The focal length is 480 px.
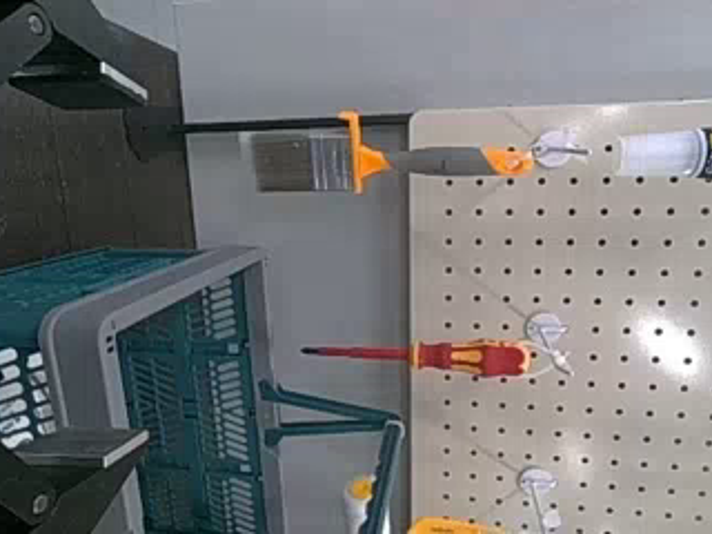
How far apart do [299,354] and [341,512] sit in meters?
0.218

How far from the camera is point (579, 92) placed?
0.456 metres

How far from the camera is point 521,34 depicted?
17.87 inches

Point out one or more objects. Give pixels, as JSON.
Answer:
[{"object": "crate", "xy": [123, 334]}]

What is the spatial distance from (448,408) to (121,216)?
0.379 meters

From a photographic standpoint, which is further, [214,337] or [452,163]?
[214,337]

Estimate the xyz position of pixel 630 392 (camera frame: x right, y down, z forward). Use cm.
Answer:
(27.6, 12.7, 47.0)

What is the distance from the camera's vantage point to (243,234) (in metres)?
0.566

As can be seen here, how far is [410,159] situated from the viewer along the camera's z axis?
0.388 metres

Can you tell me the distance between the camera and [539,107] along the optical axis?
0.441m

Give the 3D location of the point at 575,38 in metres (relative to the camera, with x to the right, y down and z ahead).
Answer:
(0.206, -0.215, 0.445)

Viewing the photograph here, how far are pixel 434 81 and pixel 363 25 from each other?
0.300ft

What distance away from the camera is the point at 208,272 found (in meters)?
0.308

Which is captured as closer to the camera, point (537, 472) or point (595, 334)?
point (595, 334)

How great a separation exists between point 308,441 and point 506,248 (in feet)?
1.124

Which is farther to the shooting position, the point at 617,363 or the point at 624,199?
the point at 617,363

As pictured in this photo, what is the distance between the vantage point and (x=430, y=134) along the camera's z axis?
468mm

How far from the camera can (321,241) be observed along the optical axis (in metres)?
0.547
